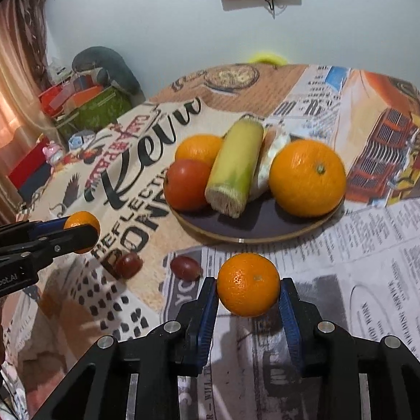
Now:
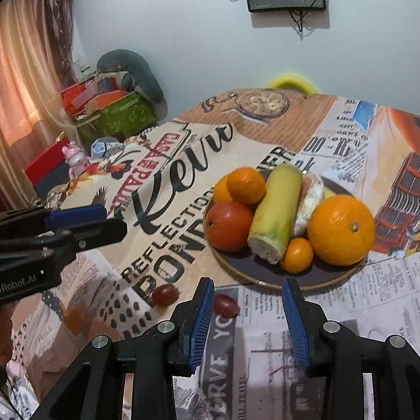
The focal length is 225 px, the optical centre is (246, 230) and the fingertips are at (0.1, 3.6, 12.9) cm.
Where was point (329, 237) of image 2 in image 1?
[293, 182]
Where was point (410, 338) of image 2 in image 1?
[403, 295]
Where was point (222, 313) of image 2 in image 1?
[183, 276]
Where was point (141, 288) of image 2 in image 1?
[109, 262]
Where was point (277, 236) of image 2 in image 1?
[234, 184]
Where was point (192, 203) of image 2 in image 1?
[159, 174]
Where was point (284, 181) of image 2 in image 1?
[242, 131]
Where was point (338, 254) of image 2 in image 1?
[307, 201]
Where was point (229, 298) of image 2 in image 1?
[191, 260]
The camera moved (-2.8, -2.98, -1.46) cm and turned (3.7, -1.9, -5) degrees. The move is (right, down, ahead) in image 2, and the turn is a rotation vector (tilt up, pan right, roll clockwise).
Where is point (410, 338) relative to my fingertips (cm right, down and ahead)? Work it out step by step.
Same point in image 1: (403, 295)
Lens distortion: too large to triangulate
Depth by eye ≈ 15.1 cm
Right of the camera ≈ 15.5 cm
Down from the camera ≈ 10.2 cm
From the fingertips = (right, down, depth) - fingertips = (15.5, 10.2, 15.1) - (0.1, 3.6, 12.9) = (15.4, 6.6, 2.2) cm
Between the fingers? no
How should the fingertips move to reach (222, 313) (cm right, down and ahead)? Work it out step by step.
Same point in image 1: (183, 276)
Lens distortion: small
Without the rotation = (183, 276) rotated by (-3.7, 1.9, 5) degrees = (186, 285)
Shift in x = 186 - 222 = -36 px
Pixels from centre = 186 - 246 = -60 px
Depth = (focal length · move right - pixels from centre · move ahead) / shift = (225 · (-2.8) - (-60) · (-1.46)) / (-36) = (-630 - 87.6) / (-36) = -717.6 / (-36) = 19.9 cm
Right of the camera ≈ -2.3 cm
Down from the camera ≈ 7.7 cm
From the fingertips = (right, down, depth) - fingertips = (-2.3, 7.7, 19.9) - (0.1, 3.6, 12.9) = (-2.4, 4.1, 7.0) cm
Between the fingers? no
